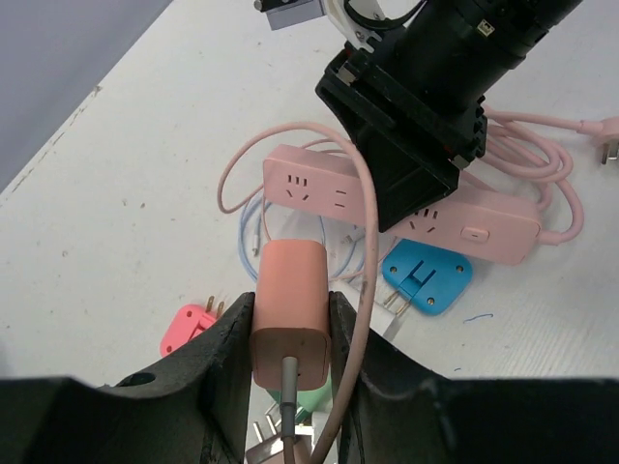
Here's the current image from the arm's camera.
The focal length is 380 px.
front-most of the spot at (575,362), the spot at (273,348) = the spot at (273,348)
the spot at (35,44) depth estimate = 47.3 cm
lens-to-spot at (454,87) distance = 19.4 cm
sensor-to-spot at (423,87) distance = 19.8 cm
